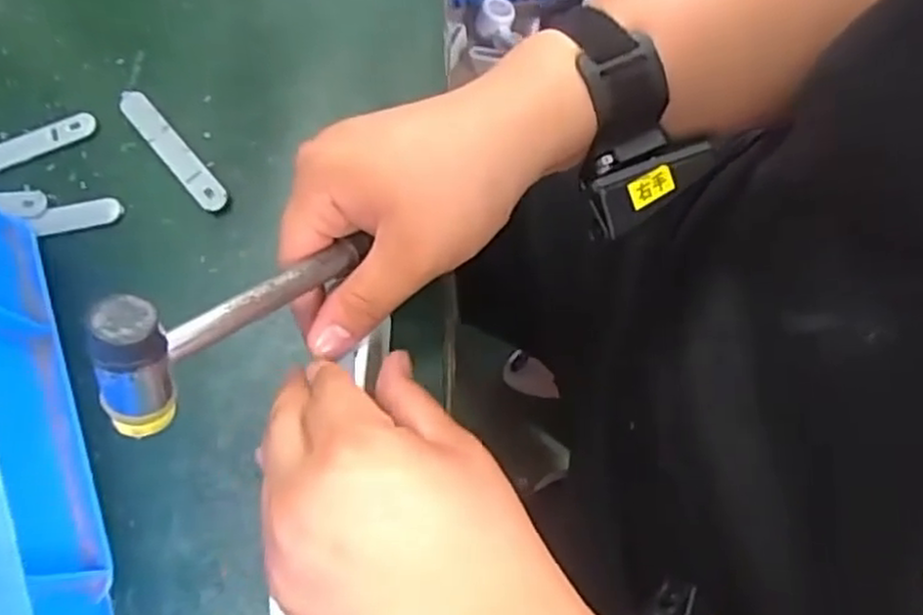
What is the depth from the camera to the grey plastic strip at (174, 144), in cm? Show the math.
Opposite edges: (123, 91), (223, 209)
Actual size across the view ~ 8.5 cm
Size in pixels = sqrt((223 - 123)**2 + (209 - 91)**2) = 155 px
Focal length ~ 730 px
Distance = focal length * actual size / size in pixels = 730 * 8.5 / 155 = 40.0 cm
